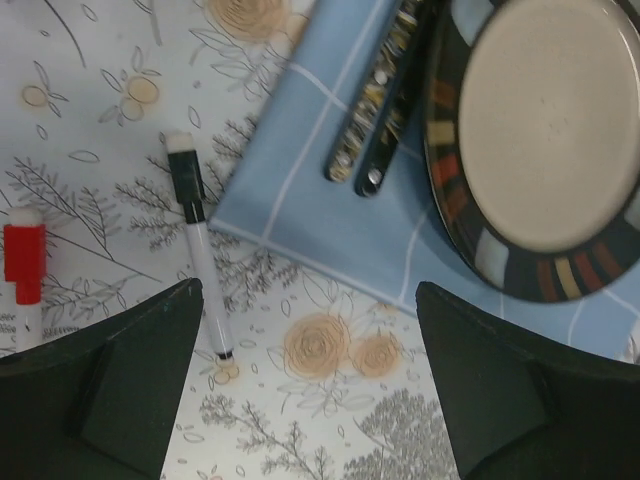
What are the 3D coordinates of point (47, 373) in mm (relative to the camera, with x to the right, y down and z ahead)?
(-44, 22, 65)

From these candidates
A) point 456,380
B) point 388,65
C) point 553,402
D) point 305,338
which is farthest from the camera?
point 305,338

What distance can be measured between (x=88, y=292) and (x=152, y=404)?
0.318ft

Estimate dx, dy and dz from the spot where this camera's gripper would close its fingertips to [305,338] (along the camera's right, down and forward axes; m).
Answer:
(-0.002, 0.035, 0.071)

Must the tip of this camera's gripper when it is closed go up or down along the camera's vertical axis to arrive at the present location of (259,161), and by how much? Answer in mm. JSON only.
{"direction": "up", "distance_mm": 58}

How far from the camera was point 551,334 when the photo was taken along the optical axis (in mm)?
280

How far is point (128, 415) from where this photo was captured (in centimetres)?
9.2

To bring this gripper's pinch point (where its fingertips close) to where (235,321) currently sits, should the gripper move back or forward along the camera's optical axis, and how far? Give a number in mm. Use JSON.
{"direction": "forward", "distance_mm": 56}

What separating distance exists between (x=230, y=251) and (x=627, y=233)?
10.44 inches

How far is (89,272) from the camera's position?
0.585 ft

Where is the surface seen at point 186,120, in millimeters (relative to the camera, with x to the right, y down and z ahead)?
(-59, -57, 182)

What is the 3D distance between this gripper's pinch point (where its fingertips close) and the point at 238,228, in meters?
0.056

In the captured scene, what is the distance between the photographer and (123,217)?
179 millimetres

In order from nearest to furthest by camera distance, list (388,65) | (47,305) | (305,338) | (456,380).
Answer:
(456,380) < (47,305) < (388,65) < (305,338)

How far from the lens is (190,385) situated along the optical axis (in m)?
0.202

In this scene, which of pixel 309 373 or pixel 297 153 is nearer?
pixel 297 153

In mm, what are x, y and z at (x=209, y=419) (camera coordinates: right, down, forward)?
(-55, 94, 208)

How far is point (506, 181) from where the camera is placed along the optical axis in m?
0.235

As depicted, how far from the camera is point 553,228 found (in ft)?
0.830

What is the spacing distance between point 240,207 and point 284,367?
93mm

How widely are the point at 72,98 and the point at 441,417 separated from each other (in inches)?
10.98

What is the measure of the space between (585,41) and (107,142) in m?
0.277

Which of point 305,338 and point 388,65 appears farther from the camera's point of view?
point 305,338

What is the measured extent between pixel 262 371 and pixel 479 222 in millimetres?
148

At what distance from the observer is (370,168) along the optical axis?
0.206m

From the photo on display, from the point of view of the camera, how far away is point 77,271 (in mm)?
176

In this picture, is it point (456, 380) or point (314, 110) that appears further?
point (314, 110)
